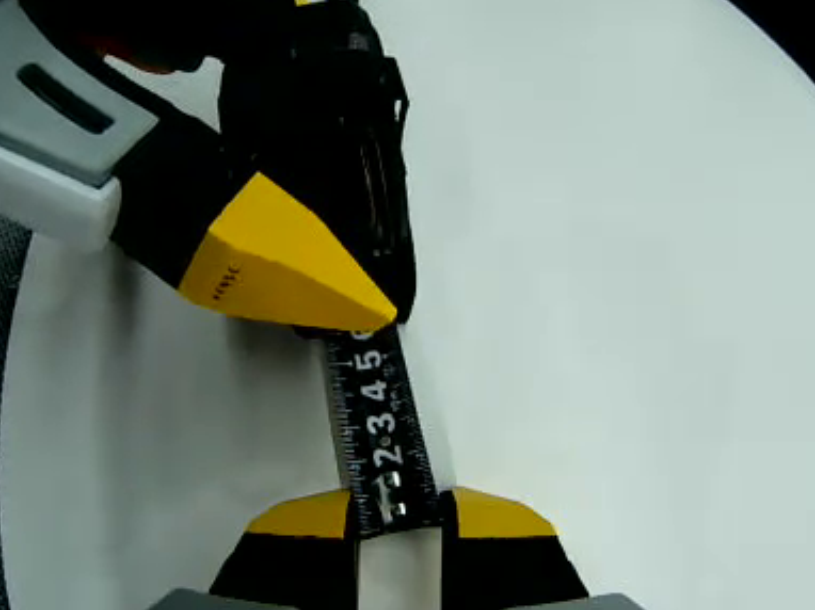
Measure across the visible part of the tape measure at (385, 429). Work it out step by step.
True size: about 2.2 cm
Edges: (336, 442), (417, 422)
Size in the image = sqrt((417 - 336)^2 + (442 - 422)^2) = 83 px
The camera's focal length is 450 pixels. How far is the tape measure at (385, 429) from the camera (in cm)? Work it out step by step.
Distance = focal length * true size / size in the image = 450 * 2.2 / 83 = 11.9 cm
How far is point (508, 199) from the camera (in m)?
0.181
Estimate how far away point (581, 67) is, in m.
0.221
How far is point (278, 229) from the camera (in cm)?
9.7
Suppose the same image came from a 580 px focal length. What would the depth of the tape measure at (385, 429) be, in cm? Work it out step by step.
Distance = focal length * true size / size in the image = 580 * 2.2 / 83 = 15.4 cm
